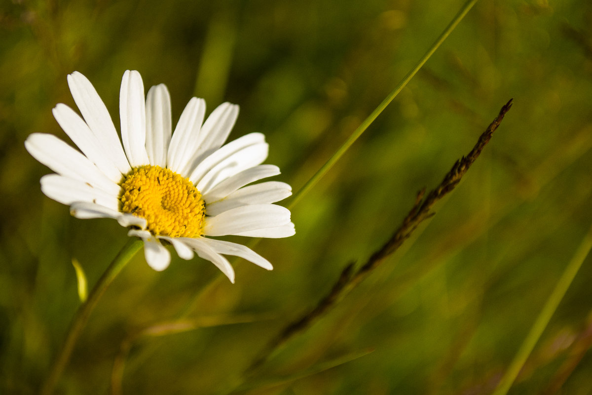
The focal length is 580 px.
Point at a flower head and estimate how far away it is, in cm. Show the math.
Position in the image: (165, 175)
Endpoints: (32, 134), (292, 224)
Span in pixels = √((292 - 32)² + (224 - 134)²) = 275 px
Physical span ≈ 4.3 cm
Depth = focal length · physical span / span in pixels = 580 · 4.3 / 275 = 9.1 cm
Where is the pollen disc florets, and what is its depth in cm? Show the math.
Position in the image: (163, 201)
Endpoints: (124, 177), (201, 225)
Span in pixels = √((201 - 124)² + (225 - 177)²) = 91 px
Physical span ≈ 1.4 cm
Depth = focal length · physical span / span in pixels = 580 · 1.4 / 91 = 8.9 cm
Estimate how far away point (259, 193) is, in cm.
9.2
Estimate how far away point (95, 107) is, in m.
0.083
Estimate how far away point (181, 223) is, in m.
0.090
